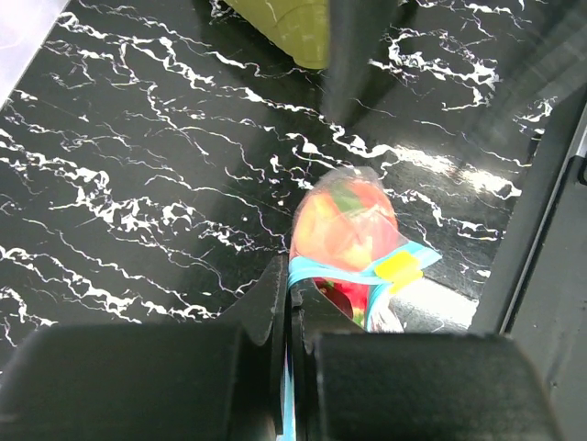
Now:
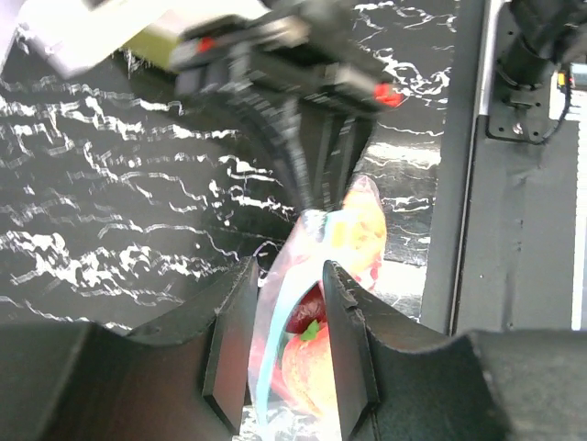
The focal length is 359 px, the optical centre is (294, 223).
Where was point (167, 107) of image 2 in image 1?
[243, 66]
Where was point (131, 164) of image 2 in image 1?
[193, 117]
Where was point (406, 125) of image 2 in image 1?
[494, 148]
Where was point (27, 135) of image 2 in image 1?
[92, 58]
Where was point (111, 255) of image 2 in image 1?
[153, 205]
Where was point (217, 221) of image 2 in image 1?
[271, 199]
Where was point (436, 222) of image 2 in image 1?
[499, 257]
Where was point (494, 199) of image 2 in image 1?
[569, 250]
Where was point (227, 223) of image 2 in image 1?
[280, 203]
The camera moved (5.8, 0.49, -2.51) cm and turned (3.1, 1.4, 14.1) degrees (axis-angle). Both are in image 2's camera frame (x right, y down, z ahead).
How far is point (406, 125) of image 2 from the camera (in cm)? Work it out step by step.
In image 1: (494, 148)
Lens distortion: small
With the camera's turn undone = (494, 148) rotated by (-3.1, -1.4, -14.1) degrees = (459, 125)
Shift in x = 459 - 406 = 53 px
Pixels from centre = 459 - 294 = 165 px
Depth = (focal length * move right - pixels from centre * move ahead) / shift = (359 * 5.8 - 165 * (-2.51)) / 53 = (2082.2 - (-414.15)) / 53 = 2496.35 / 53 = 47.1 cm
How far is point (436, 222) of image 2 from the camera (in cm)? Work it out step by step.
In image 1: (499, 257)
Lens distortion: small
With the camera's turn undone = (499, 257) rotated by (-3.1, -1.4, -14.1) degrees = (493, 226)
Shift in x = 493 - 436 = 57 px
Pixels from centre = 493 - 294 = 199 px
Depth = (focal length * move right - pixels from centre * move ahead) / shift = (359 * 5.8 - 199 * (-2.51)) / 57 = (2082.2 - (-499.49)) / 57 = 2581.69 / 57 = 45.3 cm
